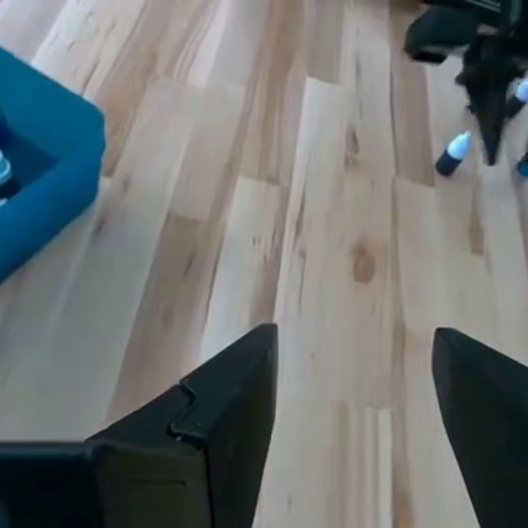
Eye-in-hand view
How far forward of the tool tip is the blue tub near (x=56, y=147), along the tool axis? Roughly 238 mm
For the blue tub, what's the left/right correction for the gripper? Left 195 mm
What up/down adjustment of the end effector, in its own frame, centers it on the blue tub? Up 23 mm
